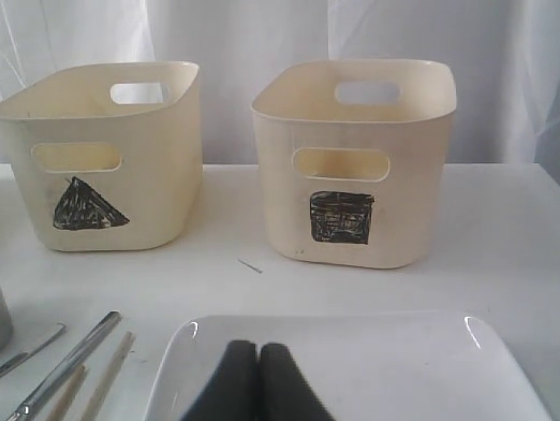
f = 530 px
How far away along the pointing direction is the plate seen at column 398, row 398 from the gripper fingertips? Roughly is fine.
8 inches.
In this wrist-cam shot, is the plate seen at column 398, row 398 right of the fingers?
Yes
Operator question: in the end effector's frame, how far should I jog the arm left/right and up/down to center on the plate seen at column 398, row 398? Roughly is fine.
Right: 4 inches, down: 6 inches.
